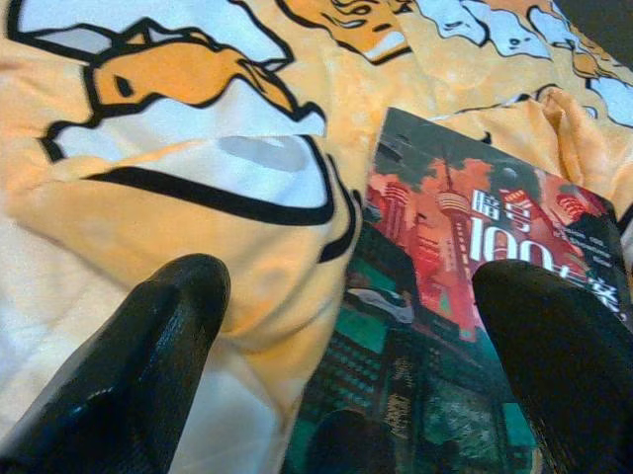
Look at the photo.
Query: What's the range from the camera to the book near (436, 296) (cm)? Tell me briefly.
Result: 16.4 cm or so.
Query: Which one is closer up, the spot at (243, 417) or the spot at (392, 27)? Answer in a sentence.
Result: The spot at (243, 417) is in front.
Query: What's the distance to the spot at (460, 64) from the camera position (cm)? Tell me briefly.
Result: Approximately 34.8 cm.
Query: From this vantage point, how far off is the spot at (277, 53) (cm)? Answer in a sentence.
Result: The depth is 24.1 cm.
Query: Find the real distance, not the image one, between the book near (436, 296) and the spot at (478, 250). I need it in cm. Tell me briefly.
Result: About 3.6 cm apart.
Query: Range to the spot at (478, 250) (cm)? Answer in a sentence.
Result: It's roughly 18.4 cm from the lens.
